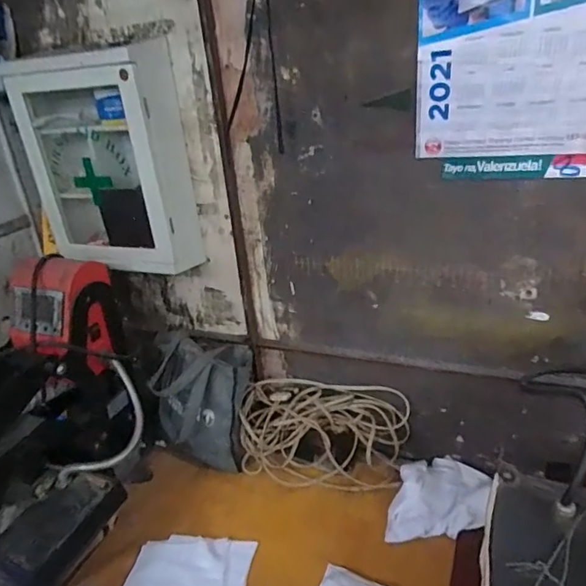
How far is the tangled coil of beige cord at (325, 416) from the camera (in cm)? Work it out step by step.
Opposite edges: (239, 425), (408, 437)
True size: about 36.6 cm
Size in pixels = sqrt((408 - 239)^2 + (437 - 425)^2) = 169 px
Focal length: about 470 px
Distance from the camera = focal length * true size / size in pixels = 470 * 36.6 / 169 = 101.8 cm
